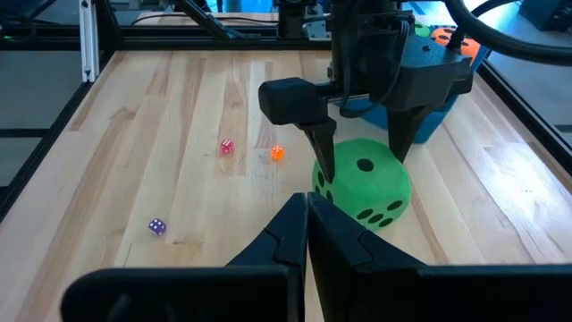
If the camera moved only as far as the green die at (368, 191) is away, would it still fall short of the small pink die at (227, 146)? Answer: yes
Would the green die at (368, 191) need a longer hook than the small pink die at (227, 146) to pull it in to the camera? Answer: no
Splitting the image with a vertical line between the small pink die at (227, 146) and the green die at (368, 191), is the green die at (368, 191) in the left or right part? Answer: right
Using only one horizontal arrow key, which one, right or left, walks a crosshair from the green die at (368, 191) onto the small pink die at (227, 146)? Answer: left
